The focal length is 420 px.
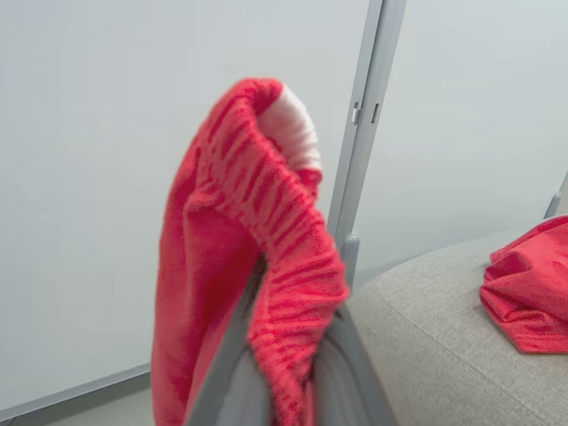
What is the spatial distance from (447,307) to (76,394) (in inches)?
21.45

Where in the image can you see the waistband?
(252,197)

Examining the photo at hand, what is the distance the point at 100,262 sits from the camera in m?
0.545

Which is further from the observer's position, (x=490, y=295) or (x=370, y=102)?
(x=370, y=102)

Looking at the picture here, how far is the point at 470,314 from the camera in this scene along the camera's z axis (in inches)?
17.29

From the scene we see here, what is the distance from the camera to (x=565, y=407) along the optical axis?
34.4cm

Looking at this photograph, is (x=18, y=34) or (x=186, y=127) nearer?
(x=18, y=34)

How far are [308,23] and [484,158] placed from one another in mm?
626

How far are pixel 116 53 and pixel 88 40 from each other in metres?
0.030

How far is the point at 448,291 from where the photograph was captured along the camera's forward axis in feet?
1.557

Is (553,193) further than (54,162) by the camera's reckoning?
Yes

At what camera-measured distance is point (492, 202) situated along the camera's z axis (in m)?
1.132

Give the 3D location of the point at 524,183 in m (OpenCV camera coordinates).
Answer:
(0.690, -0.085, 1.192)

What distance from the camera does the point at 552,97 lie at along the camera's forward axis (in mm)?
1074

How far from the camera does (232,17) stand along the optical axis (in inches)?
20.48

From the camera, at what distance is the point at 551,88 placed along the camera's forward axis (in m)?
1.055

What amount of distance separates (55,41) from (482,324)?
1.726 ft

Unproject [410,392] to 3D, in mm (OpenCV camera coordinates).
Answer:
(132, 185, 419)
